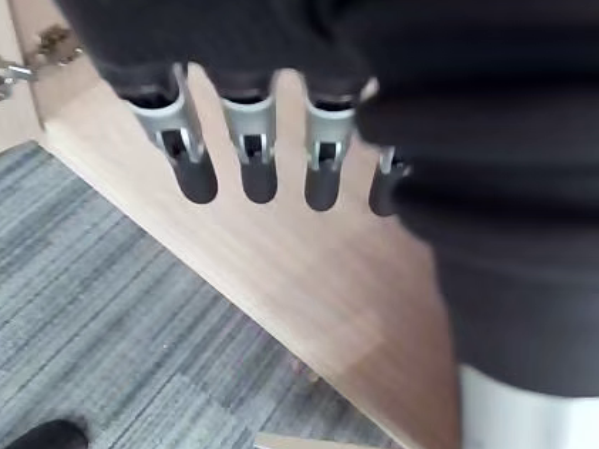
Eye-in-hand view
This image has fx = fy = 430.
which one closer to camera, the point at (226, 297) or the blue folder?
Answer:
Not in view
Q: distance between the point at (43, 93) and the door hinge at (26, 66) in cm? Leave out the unit.
Answer:
5.0
How far does the point at (30, 97) lie from the point of view of this shot in cm? Leave out the unit.
Answer:
46.4
